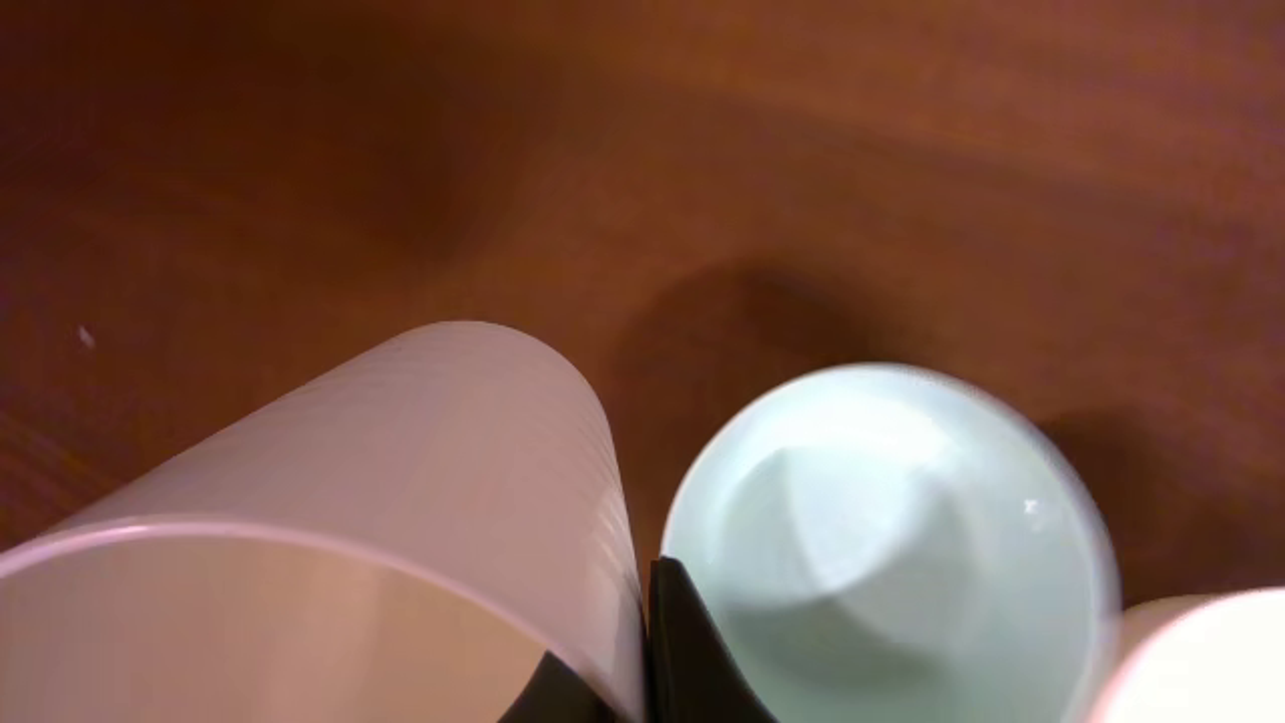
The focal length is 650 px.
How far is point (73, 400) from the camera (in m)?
0.27
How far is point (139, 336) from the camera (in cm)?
27.2
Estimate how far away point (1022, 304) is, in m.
0.23
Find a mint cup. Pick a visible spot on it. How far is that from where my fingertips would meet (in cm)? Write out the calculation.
Where the fingertips would meet: pixel (637, 594), depth ≈ 9.5 cm
Mint cup: pixel (886, 539), depth ≈ 22.2 cm
Forward = object depth - fingertip depth = 22.2 - 9.5 = 12.7 cm
Right of the fingertips ≈ 8.4 cm
Down from the fingertips ≈ 2.6 cm
Straight-line distance = √(forward² + right² + down²) = √(12.7² + 8.4² + 2.6²) = 15.4 cm
